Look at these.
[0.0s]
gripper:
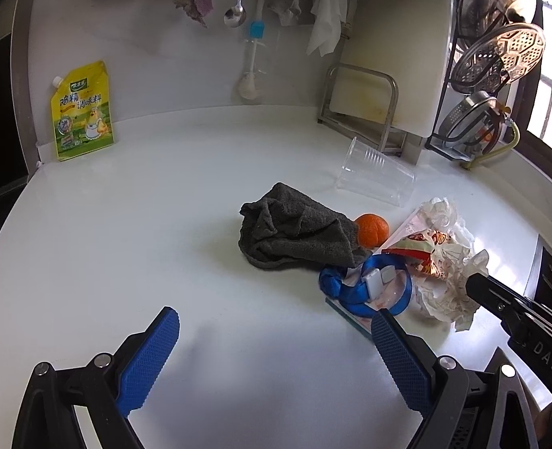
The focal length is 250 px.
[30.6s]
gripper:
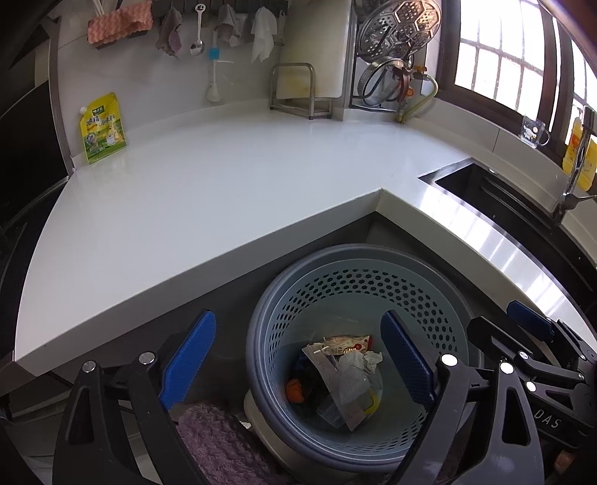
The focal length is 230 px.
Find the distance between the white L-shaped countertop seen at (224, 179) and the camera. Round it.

Roughly 0.28 m.

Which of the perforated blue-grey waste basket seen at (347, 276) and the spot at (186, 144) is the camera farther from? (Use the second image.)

The spot at (186, 144).

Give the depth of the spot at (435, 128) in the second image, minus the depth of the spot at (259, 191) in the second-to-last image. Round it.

0.33 m.

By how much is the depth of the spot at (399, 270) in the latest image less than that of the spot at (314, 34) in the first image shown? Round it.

0.10 m.

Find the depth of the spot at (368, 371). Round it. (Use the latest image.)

Roughly 0.38 m.

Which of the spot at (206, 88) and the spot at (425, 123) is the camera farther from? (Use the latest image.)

The spot at (425, 123).

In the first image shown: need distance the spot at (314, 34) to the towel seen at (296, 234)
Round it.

Roughly 0.47 m.

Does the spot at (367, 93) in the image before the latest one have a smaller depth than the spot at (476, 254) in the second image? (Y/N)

N.

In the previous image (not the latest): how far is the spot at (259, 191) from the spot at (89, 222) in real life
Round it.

Roughly 0.20 m.

